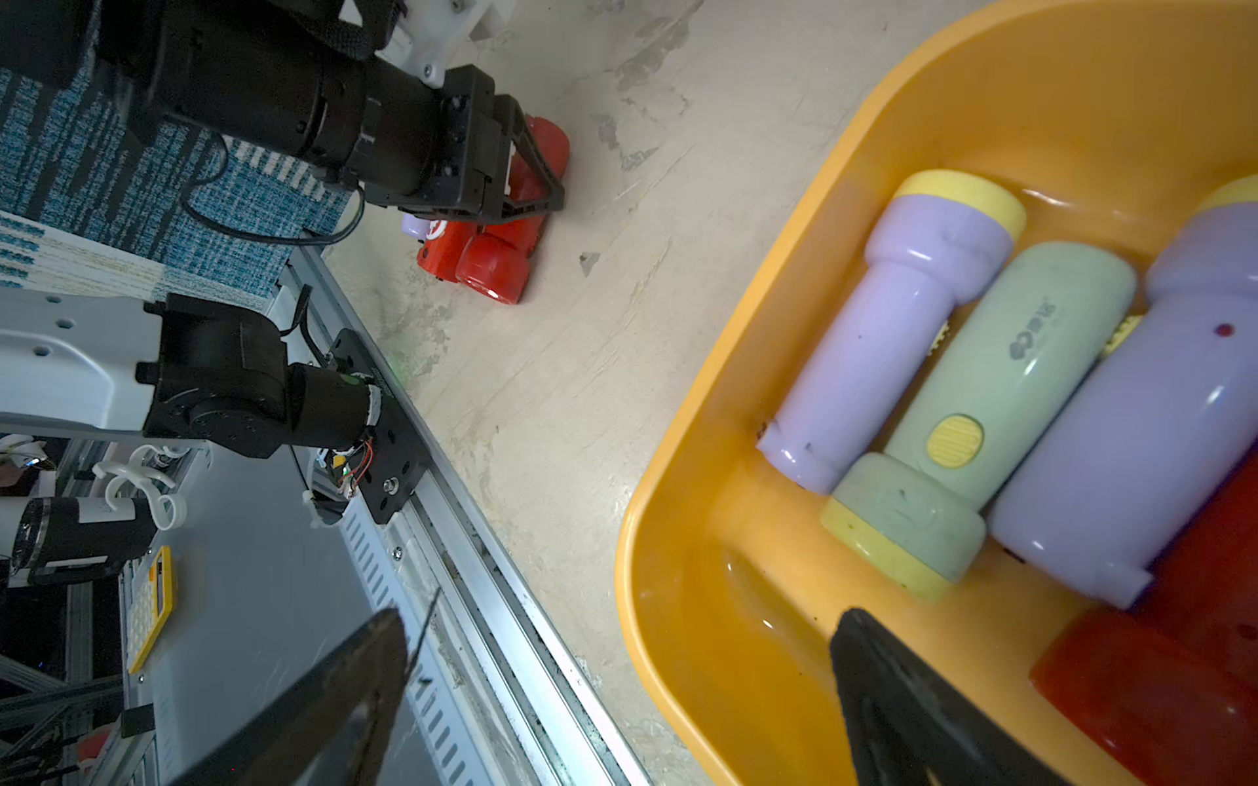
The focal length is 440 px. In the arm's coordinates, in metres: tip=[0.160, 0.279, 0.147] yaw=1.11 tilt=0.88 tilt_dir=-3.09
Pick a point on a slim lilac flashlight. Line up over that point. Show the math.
Slim lilac flashlight: at (886, 325)
Going straight down, the gripper lands at: (772, 579)
Gap right in the picture ≈ 0.059 m
Gap up in the picture ≈ 0.092 m
Picture right, in the arm's axes = (cos(yaw), sin(yaw)) = (cos(1.11), sin(1.11)) = (0.445, 0.896)
Picture up, in the arm's axes = (-sin(yaw), cos(yaw)) = (-0.896, 0.445)
Move = gap right * picture right + gap up * picture up = 0.059 * (0.445, 0.896) + 0.092 * (-0.896, 0.445) = (-0.056, 0.094) m
New position = tip + move = (0.160, 0.279) + (-0.056, 0.094) = (0.104, 0.373) m
Length of the move = sqrt((-0.056)^2 + 0.094^2) = 0.109 m
Lined up before the move (within 0.02 m)? 0.109 >= 0.02, so no
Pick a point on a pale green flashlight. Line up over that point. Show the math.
Pale green flashlight: at (1007, 381)
Going straight down, the gripper lands at: (772, 579)
Gap right in the picture ≈ 0.091 m
Gap up in the picture ≈ 0.066 m
Picture right, in the arm's axes = (cos(yaw), sin(yaw)) = (cos(1.11), sin(1.11)) = (0.445, 0.896)
Picture up, in the arm's axes = (-sin(yaw), cos(yaw)) = (-0.896, 0.445)
Move = gap right * picture right + gap up * picture up = 0.091 * (0.445, 0.896) + 0.066 * (-0.896, 0.445) = (-0.019, 0.111) m
New position = tip + move = (0.160, 0.279) + (-0.019, 0.111) = (0.141, 0.390) m
Length of the move = sqrt((-0.019)^2 + 0.111^2) = 0.113 m
Lined up before the move (within 0.02 m)? 0.113 >= 0.02, so no
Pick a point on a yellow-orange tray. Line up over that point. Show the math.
Yellow-orange tray: at (686, 407)
Going straight down, the gripper lands at: (772, 579)
Gap right in the picture ≈ -0.010 m
Gap up in the picture ≈ 0.063 m
Picture right, in the arm's axes = (cos(yaw), sin(yaw)) = (cos(1.11), sin(1.11)) = (0.445, 0.896)
Picture up, in the arm's axes = (-sin(yaw), cos(yaw)) = (-0.896, 0.445)
Move = gap right * picture right + gap up * picture up = -0.010 * (0.445, 0.896) + 0.063 * (-0.896, 0.445) = (-0.061, 0.019) m
New position = tip + move = (0.160, 0.279) + (-0.061, 0.019) = (0.099, 0.298) m
Length of the move = sqrt((-0.061)^2 + 0.019^2) = 0.064 m
Lined up before the move (within 0.02 m)? 0.064 >= 0.02, so no
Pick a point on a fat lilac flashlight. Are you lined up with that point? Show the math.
Fat lilac flashlight: at (1144, 437)
Going straight down, the gripper lands at: (772, 579)
Gap right in the picture ≈ 0.119 m
Gap up in the picture ≈ 0.047 m
Picture right, in the arm's axes = (cos(yaw), sin(yaw)) = (cos(1.11), sin(1.11)) = (0.445, 0.896)
Picture up, in the arm's axes = (-sin(yaw), cos(yaw)) = (-0.896, 0.445)
Move = gap right * picture right + gap up * picture up = 0.119 * (0.445, 0.896) + 0.047 * (-0.896, 0.445) = (0.011, 0.128) m
New position = tip + move = (0.160, 0.279) + (0.011, 0.128) = (0.171, 0.407) m
Length of the move = sqrt(0.011^2 + 0.128^2) = 0.128 m
Lined up (within 0.02 m)? 0.128 >= 0.02, so no
